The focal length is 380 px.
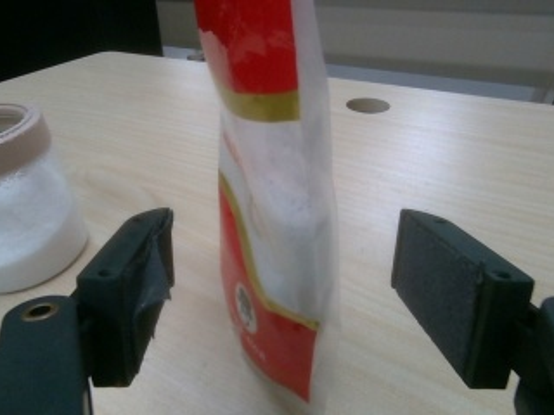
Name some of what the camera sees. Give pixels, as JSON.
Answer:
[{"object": "bag", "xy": [272, 199]}]

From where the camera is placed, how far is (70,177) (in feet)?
1.074

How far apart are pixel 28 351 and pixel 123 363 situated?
0.019 m

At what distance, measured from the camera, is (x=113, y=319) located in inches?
2.57

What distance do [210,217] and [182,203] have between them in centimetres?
3.1

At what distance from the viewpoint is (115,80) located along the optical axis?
21.79 inches

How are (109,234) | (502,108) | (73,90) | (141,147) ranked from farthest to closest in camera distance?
(73,90) → (502,108) → (141,147) → (109,234)

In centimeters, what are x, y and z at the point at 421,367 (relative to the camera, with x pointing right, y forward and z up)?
(6.6, 17.9, -7.4)

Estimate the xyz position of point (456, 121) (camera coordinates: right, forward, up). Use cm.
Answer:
(18.7, 40.8, 9.0)

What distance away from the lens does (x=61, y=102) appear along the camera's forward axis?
0.482 m

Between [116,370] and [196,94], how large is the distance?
18.60 inches

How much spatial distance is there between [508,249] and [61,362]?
0.853 feet

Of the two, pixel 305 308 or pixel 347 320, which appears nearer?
pixel 305 308

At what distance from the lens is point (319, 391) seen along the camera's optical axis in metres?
0.165

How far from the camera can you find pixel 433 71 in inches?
42.12

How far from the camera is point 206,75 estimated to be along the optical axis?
559 millimetres

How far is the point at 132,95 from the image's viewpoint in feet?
1.624

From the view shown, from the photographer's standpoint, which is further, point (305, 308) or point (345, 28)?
point (345, 28)
